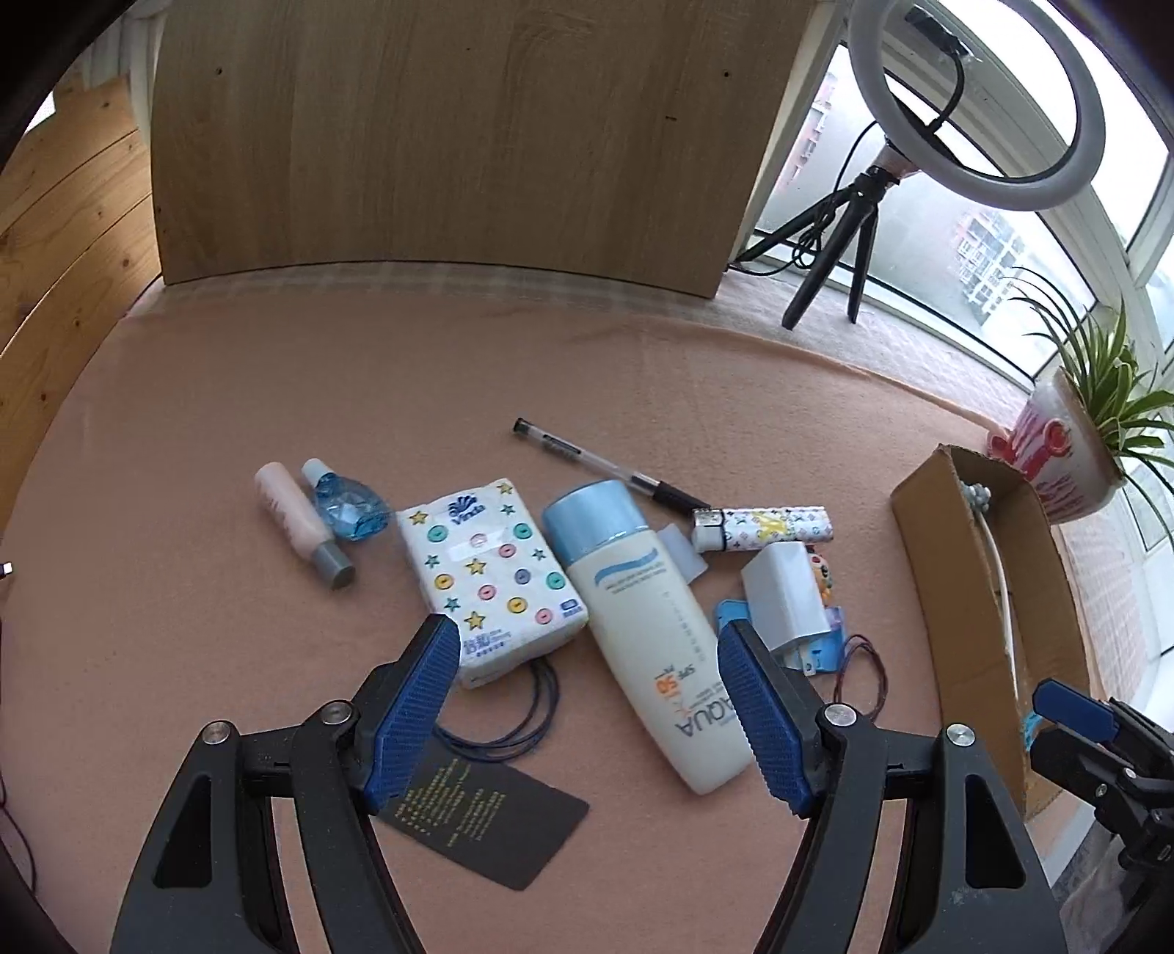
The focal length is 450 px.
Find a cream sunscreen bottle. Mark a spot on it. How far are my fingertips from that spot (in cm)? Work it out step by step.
Where the fingertips would meet: pixel (588, 617), depth ≈ 13.1 cm
Cream sunscreen bottle: pixel (650, 627), depth ≈ 17.2 cm
Forward = object depth − fingertip depth = 17.2 − 13.1 = 4.1 cm
Right of the fingertips ≈ 2.4 cm
Down from the fingertips ≈ 1.5 cm
Distance = √(forward² + right² + down²) = √(4.1² + 2.4² + 1.5²) = 5.0 cm
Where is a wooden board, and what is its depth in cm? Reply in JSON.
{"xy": [596, 137], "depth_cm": 25.4}
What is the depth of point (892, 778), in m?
0.06
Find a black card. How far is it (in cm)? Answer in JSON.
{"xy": [495, 820], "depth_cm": 14.2}
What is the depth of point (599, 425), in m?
0.26
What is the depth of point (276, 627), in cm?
15.9
